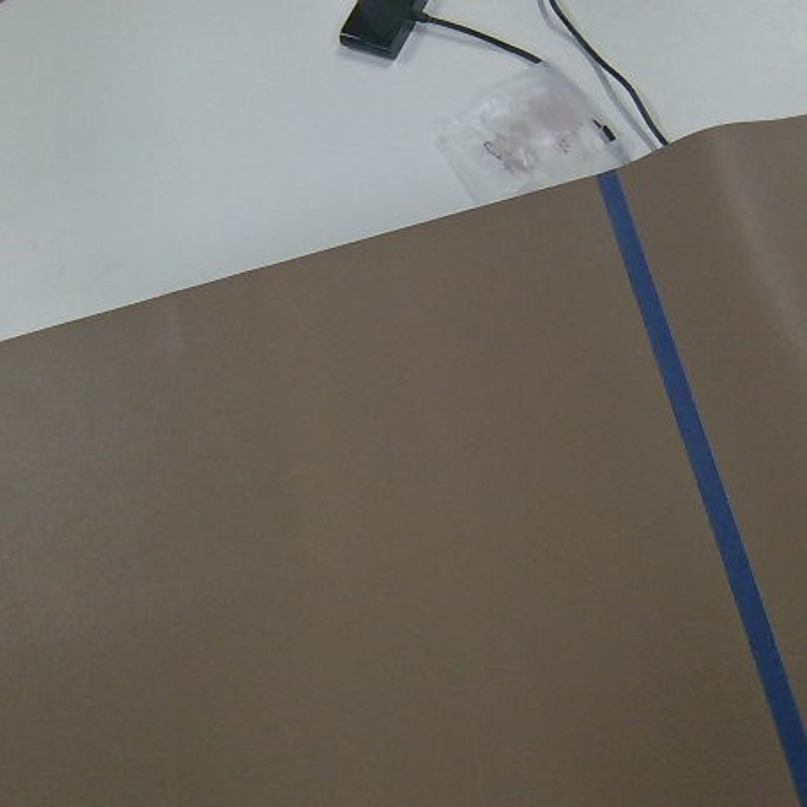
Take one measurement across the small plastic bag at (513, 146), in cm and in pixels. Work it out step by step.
Actual size ≈ 10.0 cm
Edge pixels: (458, 175), (593, 107)
Size in pixels = √((593 - 458)² + (175 - 107)²) = 151 px
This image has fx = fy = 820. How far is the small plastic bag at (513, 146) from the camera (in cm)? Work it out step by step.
Depth = focal length · actual size / size in pixels = 820 · 10.0 / 151 = 54.3 cm
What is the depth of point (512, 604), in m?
0.36
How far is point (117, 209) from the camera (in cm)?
58.2
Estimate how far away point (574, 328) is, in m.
0.39
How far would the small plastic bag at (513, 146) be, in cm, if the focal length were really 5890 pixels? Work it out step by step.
Depth = focal length · actual size / size in pixels = 5890 · 10.0 / 151 = 390.1 cm
